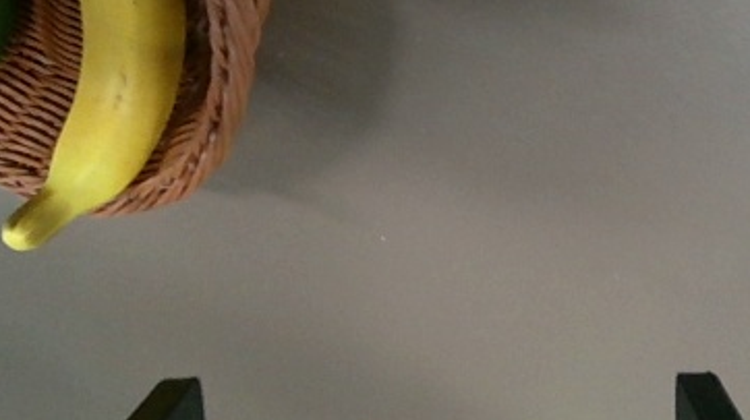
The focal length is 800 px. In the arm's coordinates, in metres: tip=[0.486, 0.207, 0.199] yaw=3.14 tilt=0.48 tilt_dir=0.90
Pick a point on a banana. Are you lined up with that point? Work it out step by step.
Banana: at (106, 3)
Spot straight below the gripper: (609, 24)
Gap right in the picture ≈ -0.201 m
Gap up in the picture ≈ 0.012 m
Picture right, in the arm's axes = (cos(yaw), sin(yaw)) = (cos(3.14), sin(3.14)) = (-1.000, 0.002)
Picture up, in the arm's axes = (-sin(yaw), cos(yaw)) = (-0.002, -1.000)
Move = gap right × picture right + gap up × picture up = -0.201 × (-1.000, 0.002) + 0.012 × (-0.002, -1.000) = (0.201, -0.012) m
New position = tip + move = (0.486, 0.207) + (0.201, -0.012) = (0.687, 0.195) m
Distance to move = √(0.201² + (-0.012)²) = 0.201 m
Lined up (within 0.02 m)? 0.201 ≥ 0.02, so no
